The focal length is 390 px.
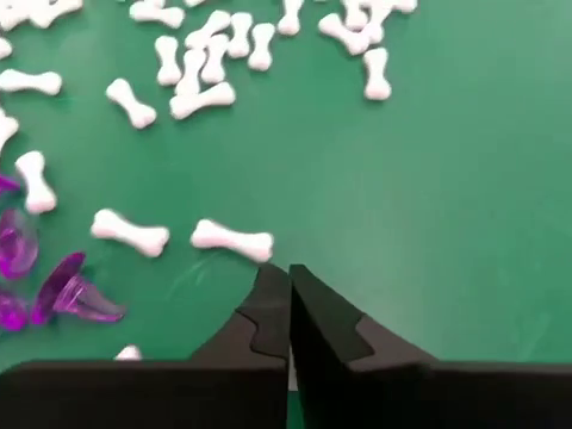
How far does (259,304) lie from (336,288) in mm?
24

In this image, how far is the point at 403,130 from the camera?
0.11 metres

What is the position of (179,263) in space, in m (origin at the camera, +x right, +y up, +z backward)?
(-0.027, -0.012, -0.094)

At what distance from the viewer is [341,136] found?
0.11m

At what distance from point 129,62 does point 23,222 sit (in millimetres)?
55

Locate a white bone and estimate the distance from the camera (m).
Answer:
[231,242], 0.095 m

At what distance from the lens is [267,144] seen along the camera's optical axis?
0.352ft

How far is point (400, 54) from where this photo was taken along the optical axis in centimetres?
12.2

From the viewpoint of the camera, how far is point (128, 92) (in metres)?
0.11

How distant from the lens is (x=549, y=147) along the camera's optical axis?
113mm

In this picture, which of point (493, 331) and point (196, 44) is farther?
point (196, 44)

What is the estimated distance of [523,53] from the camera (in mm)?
125

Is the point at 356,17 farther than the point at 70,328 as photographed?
Yes

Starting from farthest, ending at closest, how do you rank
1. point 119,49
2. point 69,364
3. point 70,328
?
point 119,49, point 70,328, point 69,364

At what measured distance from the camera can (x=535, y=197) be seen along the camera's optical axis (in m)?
0.11

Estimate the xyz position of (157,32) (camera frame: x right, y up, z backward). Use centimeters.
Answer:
(-4.0, 5.7, -11.8)
